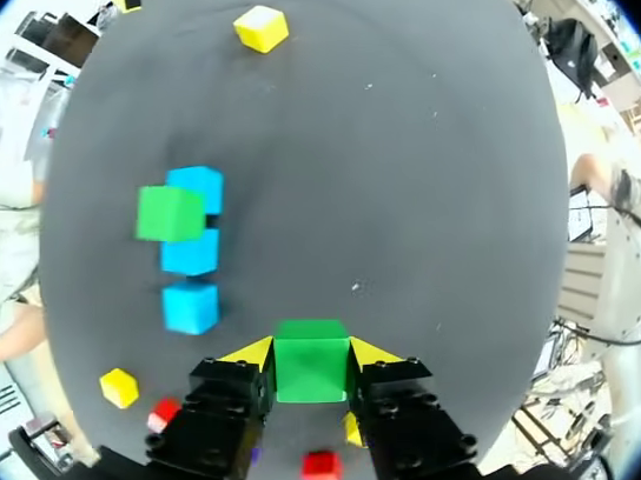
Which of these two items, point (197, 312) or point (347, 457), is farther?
point (347, 457)

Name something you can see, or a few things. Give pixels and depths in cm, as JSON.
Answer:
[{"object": "blue cubes", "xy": [191, 308], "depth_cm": 14.3}, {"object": "green cube", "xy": [311, 362], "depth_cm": 9.1}]

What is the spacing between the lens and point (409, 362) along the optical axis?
0.237 feet

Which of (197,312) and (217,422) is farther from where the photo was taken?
(197,312)

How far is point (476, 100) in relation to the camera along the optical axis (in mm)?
159

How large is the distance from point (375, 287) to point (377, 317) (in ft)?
0.071

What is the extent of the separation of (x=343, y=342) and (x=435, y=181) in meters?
0.131

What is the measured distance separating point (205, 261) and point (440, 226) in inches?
6.47

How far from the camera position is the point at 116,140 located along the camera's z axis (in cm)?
17.7

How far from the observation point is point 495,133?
0.521 feet

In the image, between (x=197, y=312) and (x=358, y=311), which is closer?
(x=197, y=312)

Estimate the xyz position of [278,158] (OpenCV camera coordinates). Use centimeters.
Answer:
(-2.9, -5.8, 16.8)

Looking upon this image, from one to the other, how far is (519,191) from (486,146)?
0.048 metres

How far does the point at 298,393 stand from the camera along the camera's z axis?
0.091m

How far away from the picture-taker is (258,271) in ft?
0.558

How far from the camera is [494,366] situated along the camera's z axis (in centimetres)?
16.0

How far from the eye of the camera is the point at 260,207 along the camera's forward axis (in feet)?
0.555

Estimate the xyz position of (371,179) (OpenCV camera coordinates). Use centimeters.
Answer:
(3.5, -4.2, 16.5)
